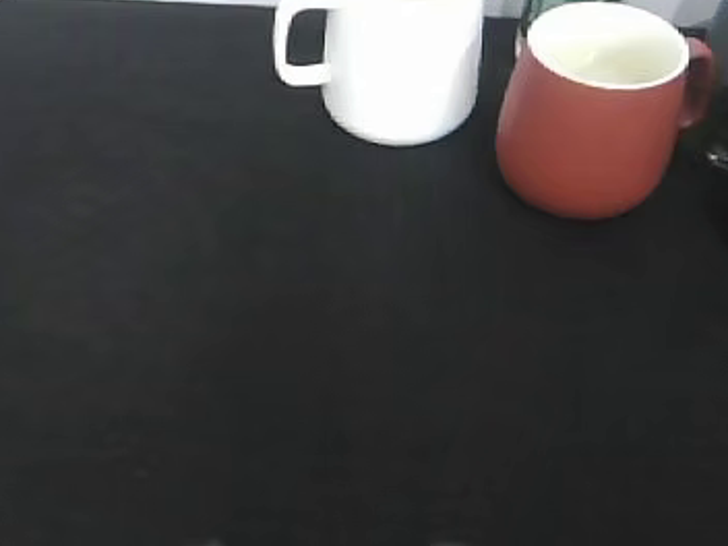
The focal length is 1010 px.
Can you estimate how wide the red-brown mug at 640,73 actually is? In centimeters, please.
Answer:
8.3
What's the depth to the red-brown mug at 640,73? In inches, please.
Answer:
20.3
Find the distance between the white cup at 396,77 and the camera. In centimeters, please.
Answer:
53.9
